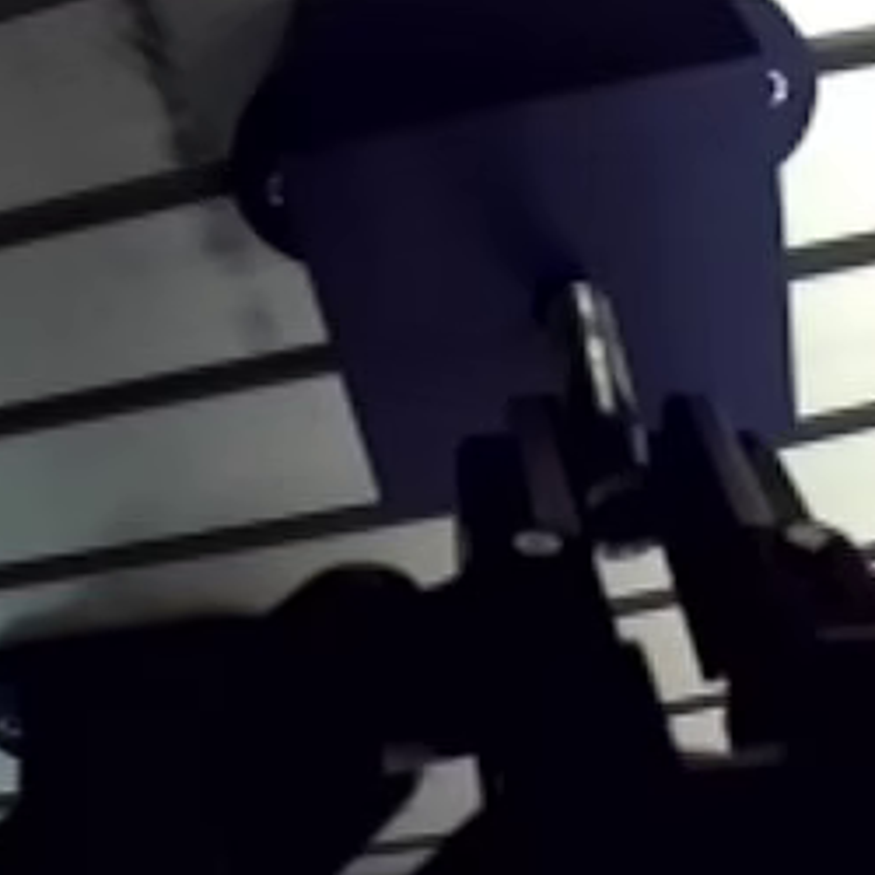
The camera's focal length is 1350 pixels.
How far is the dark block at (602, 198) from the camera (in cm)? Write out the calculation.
Actual size ~ 7.6 cm
Edges: (295, 260), (786, 161)
Apparent size = sqrt((786 - 295)**2 + (260 - 161)**2) = 501 px
Distance from the camera = focal length * actual size / apparent size = 1350 * 7.6 / 501 = 20.5 cm
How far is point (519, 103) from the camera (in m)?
0.192
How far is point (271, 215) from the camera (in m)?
0.273
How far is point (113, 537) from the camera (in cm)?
33.6
